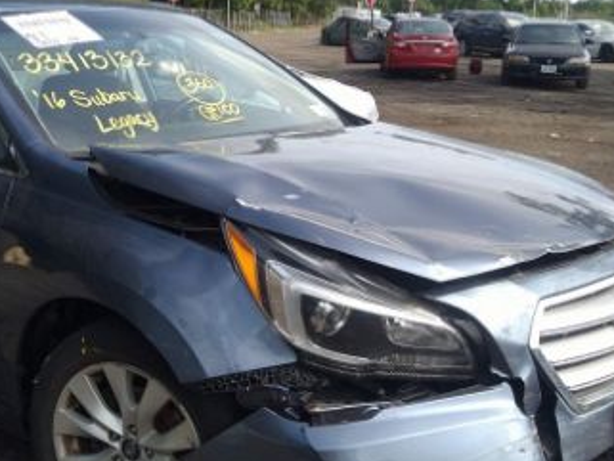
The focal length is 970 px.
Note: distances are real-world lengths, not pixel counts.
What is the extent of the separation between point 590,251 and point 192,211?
110cm

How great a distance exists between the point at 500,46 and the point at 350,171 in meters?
30.7

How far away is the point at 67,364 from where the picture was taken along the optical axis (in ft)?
8.96

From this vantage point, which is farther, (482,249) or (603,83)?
(603,83)

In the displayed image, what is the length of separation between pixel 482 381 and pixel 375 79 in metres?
20.0

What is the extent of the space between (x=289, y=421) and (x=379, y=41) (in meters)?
24.3

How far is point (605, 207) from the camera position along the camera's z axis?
3.12 metres

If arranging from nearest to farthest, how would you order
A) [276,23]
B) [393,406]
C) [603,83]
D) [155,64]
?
[393,406] < [155,64] < [603,83] < [276,23]

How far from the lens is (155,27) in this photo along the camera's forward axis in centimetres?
391

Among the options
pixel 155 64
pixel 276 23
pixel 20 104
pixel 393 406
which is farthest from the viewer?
pixel 276 23

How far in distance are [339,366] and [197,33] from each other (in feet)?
7.26

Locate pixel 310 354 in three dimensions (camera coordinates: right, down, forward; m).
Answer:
(0.01, 0.29, 2.32)

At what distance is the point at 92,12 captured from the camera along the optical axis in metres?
3.79

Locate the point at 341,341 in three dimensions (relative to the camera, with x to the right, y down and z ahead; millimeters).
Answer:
(80, 264, 2329)

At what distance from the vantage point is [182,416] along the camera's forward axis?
2533mm

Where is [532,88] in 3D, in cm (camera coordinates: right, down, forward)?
(465, -293, 2066)

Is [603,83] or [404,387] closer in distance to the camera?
[404,387]

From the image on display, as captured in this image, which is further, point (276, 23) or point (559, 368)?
point (276, 23)

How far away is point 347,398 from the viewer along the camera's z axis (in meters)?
2.31

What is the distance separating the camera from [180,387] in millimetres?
2454

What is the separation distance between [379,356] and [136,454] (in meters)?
0.78

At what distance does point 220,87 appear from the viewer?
377cm

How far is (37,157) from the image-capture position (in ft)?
9.51
